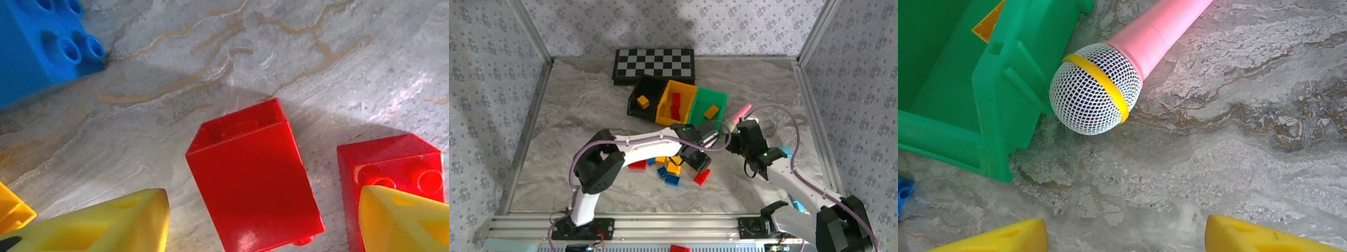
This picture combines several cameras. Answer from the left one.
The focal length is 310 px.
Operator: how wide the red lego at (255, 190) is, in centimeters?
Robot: 3.2 cm
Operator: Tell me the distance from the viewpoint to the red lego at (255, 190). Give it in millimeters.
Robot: 93 mm
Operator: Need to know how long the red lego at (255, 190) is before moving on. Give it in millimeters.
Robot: 48 mm
